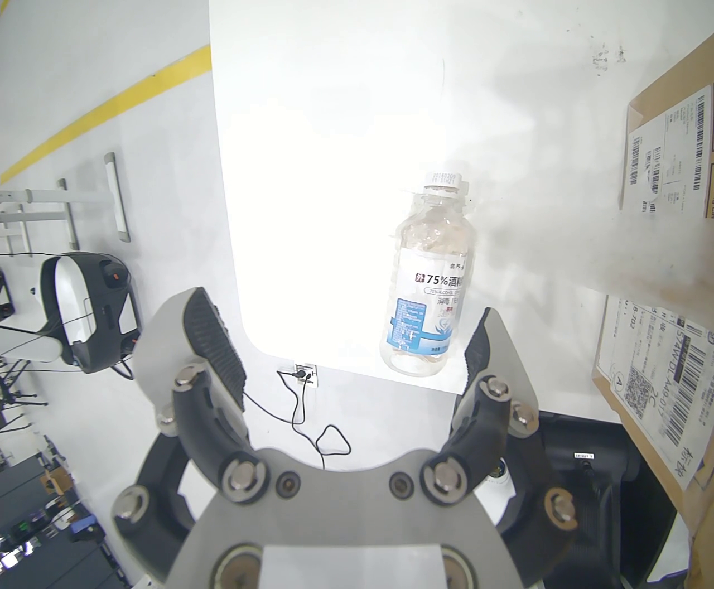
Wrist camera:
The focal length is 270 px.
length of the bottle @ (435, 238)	178 millimeters
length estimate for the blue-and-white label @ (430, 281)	87 millimeters
